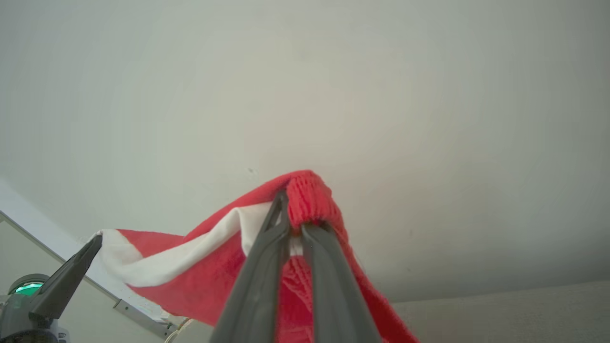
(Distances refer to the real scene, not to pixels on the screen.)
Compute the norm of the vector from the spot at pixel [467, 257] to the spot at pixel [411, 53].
Straight-line distance, the spot at pixel [467, 257] to the spot at pixel [411, 53]: 0.334 m.
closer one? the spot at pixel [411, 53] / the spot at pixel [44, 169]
Checking the spot at pixel [411, 53] against the spot at pixel [44, 169], the one with less depth is the spot at pixel [411, 53].
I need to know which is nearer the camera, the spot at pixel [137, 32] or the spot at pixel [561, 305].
The spot at pixel [137, 32] and the spot at pixel [561, 305] differ in depth, and the closer of them is the spot at pixel [561, 305].
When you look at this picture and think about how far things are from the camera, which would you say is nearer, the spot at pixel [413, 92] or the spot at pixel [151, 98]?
Of the spot at pixel [151, 98] and the spot at pixel [413, 92], the one nearer the lens is the spot at pixel [413, 92].
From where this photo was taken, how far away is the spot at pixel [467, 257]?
Judging by eye, the spot at pixel [467, 257] is 0.374 m from the camera.
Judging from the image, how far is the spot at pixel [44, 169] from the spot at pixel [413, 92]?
The real-world distance between the spot at pixel [44, 169] and the spot at pixel [413, 92] is approximately 0.700 m.
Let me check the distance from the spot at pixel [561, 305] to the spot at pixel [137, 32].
From the spot at pixel [561, 305] to the spot at pixel [137, 32] it is 0.621 m.
